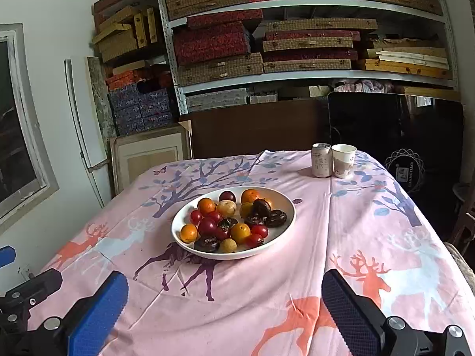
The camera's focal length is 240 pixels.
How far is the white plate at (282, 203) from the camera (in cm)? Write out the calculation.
Real size ≈ 25.5 cm
Edge pixels: (171, 232), (295, 214)
Size in pixels = √((295 − 171)² + (232 − 214)²) = 125 px
Depth = focal length × real size / size in pixels = 240 × 25.5 / 125 = 49.0 cm
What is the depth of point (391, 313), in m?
0.253
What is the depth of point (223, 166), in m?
0.862
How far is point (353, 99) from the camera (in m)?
1.125
